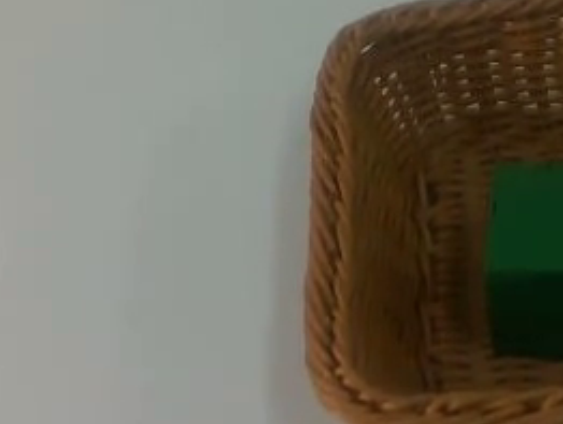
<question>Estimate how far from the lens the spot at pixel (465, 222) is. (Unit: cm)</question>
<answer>50.0 centimeters</answer>
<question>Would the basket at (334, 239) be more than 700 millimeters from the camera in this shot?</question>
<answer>Nope</answer>
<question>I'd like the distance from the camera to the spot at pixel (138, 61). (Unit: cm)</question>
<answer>61.1 centimeters</answer>
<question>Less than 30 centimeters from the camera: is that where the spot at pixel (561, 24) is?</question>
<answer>Nope</answer>
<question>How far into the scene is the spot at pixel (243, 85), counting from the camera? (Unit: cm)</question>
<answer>58.8 centimeters</answer>
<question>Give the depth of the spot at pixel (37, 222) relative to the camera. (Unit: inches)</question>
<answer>21.9 inches</answer>
